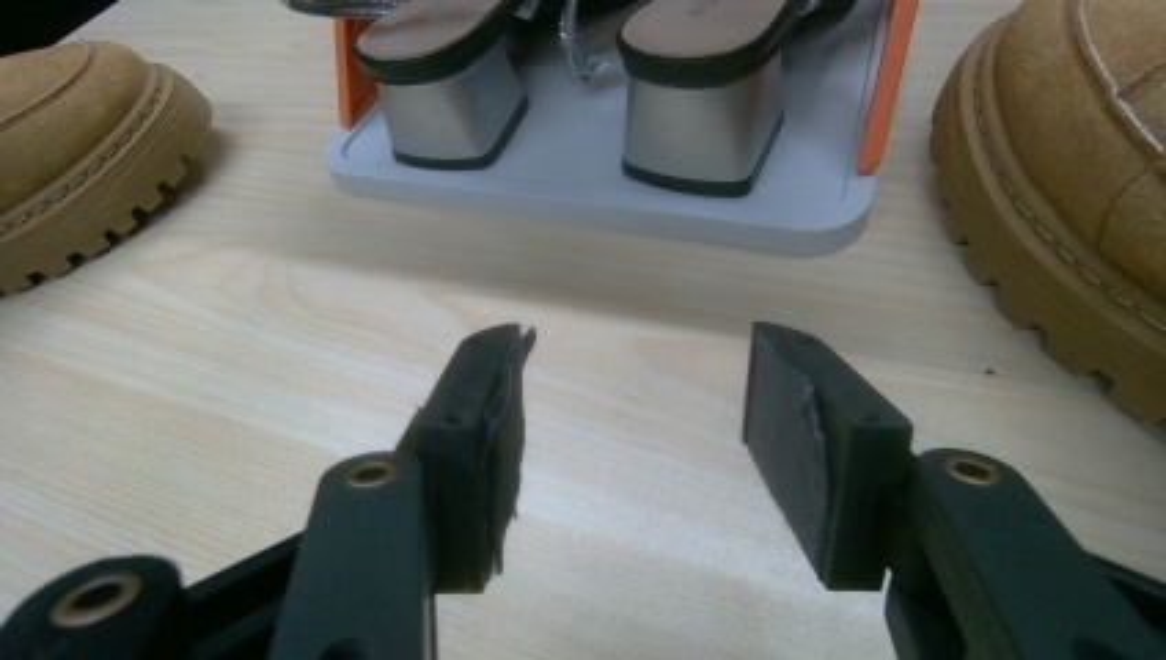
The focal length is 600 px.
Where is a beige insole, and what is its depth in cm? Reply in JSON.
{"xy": [683, 28], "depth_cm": 18.6}
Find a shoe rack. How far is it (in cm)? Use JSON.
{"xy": [556, 182], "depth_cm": 23.7}
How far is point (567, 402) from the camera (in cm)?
18.9
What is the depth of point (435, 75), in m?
0.224
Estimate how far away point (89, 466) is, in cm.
21.1
